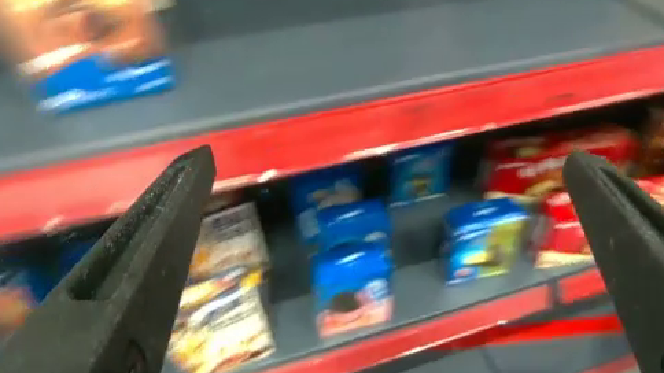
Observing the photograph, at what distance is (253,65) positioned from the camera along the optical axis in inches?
13.99

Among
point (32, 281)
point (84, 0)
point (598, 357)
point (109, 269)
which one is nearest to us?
point (109, 269)

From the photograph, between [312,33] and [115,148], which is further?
[312,33]

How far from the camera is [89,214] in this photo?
300 mm

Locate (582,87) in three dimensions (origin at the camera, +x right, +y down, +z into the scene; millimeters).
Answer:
(197, -79, 351)

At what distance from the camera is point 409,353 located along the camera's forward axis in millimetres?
627

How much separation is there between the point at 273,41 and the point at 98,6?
0.137 metres

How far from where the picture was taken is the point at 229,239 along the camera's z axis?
62.2 cm

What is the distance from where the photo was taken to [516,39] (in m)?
0.366

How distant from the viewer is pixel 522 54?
34.9 cm

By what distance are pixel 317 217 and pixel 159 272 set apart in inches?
20.31

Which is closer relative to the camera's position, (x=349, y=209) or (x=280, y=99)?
(x=280, y=99)

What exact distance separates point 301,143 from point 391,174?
0.400 metres

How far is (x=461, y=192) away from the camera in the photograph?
29.99 inches

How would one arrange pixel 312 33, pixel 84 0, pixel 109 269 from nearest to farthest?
pixel 109 269, pixel 84 0, pixel 312 33

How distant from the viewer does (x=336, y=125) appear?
313 millimetres

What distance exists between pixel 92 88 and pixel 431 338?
1.703 feet

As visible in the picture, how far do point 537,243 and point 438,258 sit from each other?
0.145 m

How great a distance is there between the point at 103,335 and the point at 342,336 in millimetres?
569

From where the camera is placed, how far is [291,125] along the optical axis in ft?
1.000

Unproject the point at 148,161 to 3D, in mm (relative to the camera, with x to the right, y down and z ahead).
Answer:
(-117, -16, 295)

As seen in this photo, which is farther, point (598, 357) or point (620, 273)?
point (598, 357)

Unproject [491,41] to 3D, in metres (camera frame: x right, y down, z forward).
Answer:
(0.128, -0.117, 0.364)
